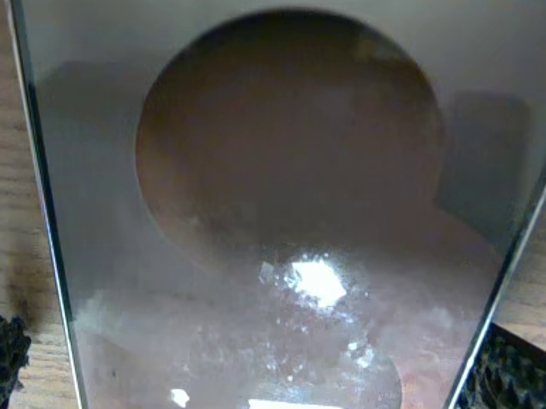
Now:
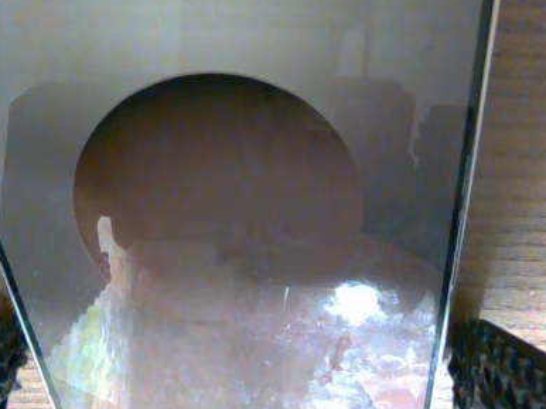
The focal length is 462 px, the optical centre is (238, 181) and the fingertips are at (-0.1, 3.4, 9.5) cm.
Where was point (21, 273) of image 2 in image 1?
[67, 219]
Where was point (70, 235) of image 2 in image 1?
[126, 177]
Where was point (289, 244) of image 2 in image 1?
[352, 206]
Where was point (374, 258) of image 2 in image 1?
[438, 232]
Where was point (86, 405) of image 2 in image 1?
[105, 353]
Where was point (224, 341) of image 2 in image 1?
[264, 303]
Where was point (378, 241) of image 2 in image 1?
[447, 213]
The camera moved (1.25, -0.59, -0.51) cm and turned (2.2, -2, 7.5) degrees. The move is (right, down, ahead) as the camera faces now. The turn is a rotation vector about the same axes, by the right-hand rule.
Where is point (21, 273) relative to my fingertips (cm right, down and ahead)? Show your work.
Match in image 1: (67, 219)
Lens distortion: small
Corrected for the turn = (67, 219) rotated by (-2.2, 2, -7.5) degrees = (92, 257)
Disparity in x = 92 - 21 = 71 px
Pixels from centre = 92 - 238 = -146 px
Depth = (focal length * move right - pixels from centre * move ahead) / disparity = (462 * 1.25 - (-146) * (-0.51)) / 71 = (577.5 - 74.46) / 71 = 503.04 / 71 = 7.1 cm
Right of the camera = (x - centre x) * depth / focal length = (21 - 238) * 7.1 / 462 = -3.3 cm
Down from the camera = (y - centre y) * depth / focal length = (273 - 181) * 7.1 / 462 = 1.4 cm
Offset = (right, down, depth) - fingertips = (-3.3, 1.4, 7.1) - (-0.1, 3.4, 9.5) = (-3.2, -2.0, -2.4) cm
Between the fingers? no
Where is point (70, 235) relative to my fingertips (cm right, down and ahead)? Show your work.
Match in image 1: (126, 177)
Lens distortion: small
Corrected for the turn = (126, 177) rotated by (-2.2, 2, -7.5) degrees = (144, 208)
Disparity in x = 144 - 70 = 74 px
Pixels from centre = 144 - 238 = -94 px
Depth = (focal length * move right - pixels from centre * move ahead) / disparity = (462 * 1.25 - (-94) * (-0.51)) / 74 = (577.5 - 47.94) / 74 = 529.56 / 74 = 7.2 cm
Right of the camera = (x - centre x) * depth / focal length = (70 - 238) * 7.2 / 462 = -2.6 cm
Down from the camera = (y - centre y) * depth / focal length = (235 - 181) * 7.2 / 462 = 0.8 cm
Offset = (right, down, depth) - fingertips = (-2.6, 0.8, 7.2) - (-0.1, 3.4, 9.5) = (-2.5, -2.6, -2.3) cm
Between the fingers? no
